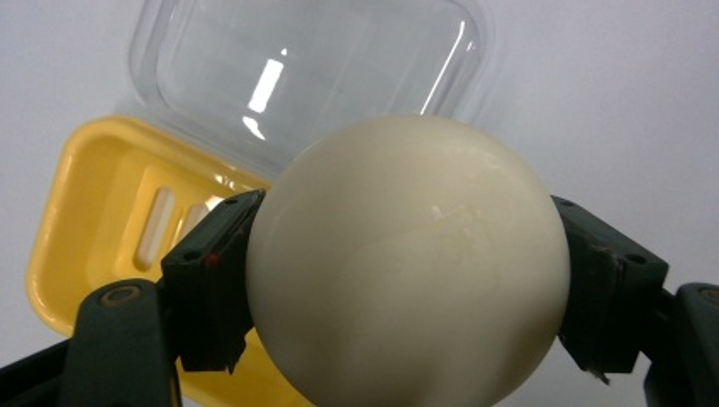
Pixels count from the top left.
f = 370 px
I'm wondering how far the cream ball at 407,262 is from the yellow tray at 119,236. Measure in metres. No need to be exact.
0.16 m.
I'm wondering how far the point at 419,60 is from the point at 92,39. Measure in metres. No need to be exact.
0.15 m.
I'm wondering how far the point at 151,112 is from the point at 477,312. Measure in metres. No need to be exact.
0.17 m.
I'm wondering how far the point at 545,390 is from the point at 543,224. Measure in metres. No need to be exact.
0.14 m.
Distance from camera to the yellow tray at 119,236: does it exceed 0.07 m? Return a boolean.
True
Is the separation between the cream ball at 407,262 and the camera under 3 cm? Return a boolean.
False
